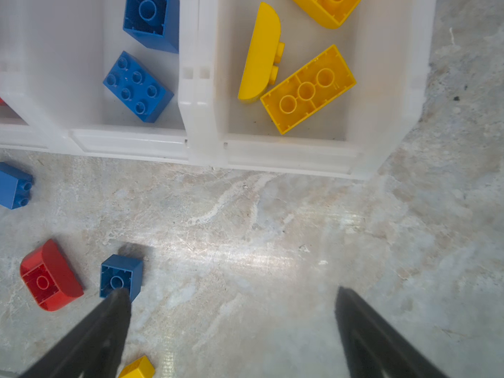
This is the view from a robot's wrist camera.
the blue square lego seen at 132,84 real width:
3 cm
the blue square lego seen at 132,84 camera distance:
20 cm
